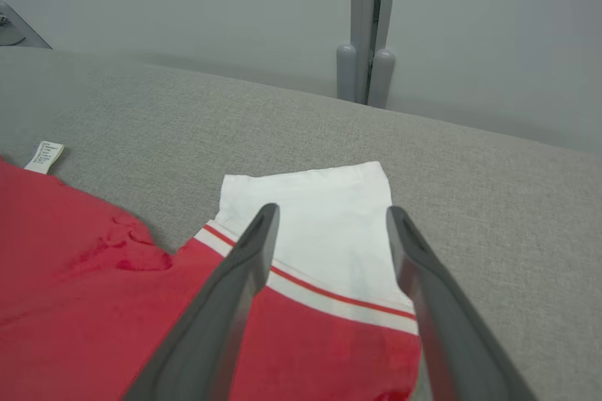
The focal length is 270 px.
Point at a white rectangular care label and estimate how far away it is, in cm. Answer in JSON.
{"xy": [50, 149], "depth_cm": 24.3}
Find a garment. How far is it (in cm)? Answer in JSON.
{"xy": [87, 293], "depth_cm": 17.7}
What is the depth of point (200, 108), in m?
0.27
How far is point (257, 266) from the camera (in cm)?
8.2
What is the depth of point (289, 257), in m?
0.19
